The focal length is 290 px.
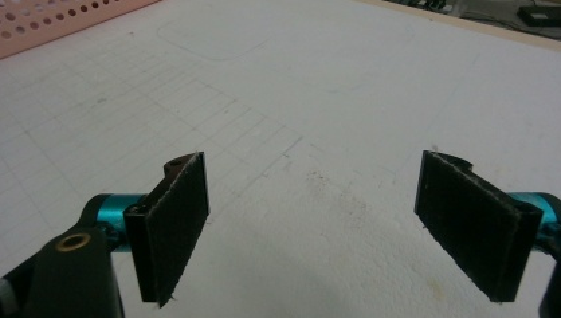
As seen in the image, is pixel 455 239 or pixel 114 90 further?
pixel 114 90

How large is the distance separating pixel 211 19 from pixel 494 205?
40.7 cm

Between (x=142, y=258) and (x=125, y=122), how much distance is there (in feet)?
0.73

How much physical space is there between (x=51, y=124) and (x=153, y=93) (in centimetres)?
9.2

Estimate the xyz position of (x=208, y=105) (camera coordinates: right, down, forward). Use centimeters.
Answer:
(-6.6, -4.9, 26.7)

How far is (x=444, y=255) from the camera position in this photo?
165mm

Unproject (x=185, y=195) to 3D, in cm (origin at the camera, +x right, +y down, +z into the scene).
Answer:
(-2.8, 1.1, 8.6)

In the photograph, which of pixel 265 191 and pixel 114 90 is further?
pixel 114 90

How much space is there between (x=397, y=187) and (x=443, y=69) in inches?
6.43

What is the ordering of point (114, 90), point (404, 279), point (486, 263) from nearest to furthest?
1. point (486, 263)
2. point (404, 279)
3. point (114, 90)

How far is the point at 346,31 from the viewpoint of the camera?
0.35 m

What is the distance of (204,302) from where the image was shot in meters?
0.15

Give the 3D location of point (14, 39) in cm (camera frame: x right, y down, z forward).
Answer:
(-31.4, -14.1, 34.3)

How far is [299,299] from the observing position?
154 mm

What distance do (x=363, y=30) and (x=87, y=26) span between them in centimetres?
36.2

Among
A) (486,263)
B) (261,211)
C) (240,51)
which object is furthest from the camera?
(240,51)

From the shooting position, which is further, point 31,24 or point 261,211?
point 31,24

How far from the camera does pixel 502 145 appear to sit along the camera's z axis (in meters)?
0.22

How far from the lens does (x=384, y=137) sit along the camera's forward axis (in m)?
0.23

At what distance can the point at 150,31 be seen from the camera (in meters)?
0.38

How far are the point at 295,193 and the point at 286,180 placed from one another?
0.52 inches

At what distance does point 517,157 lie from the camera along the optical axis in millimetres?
210

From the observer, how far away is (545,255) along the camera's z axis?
0.16 meters
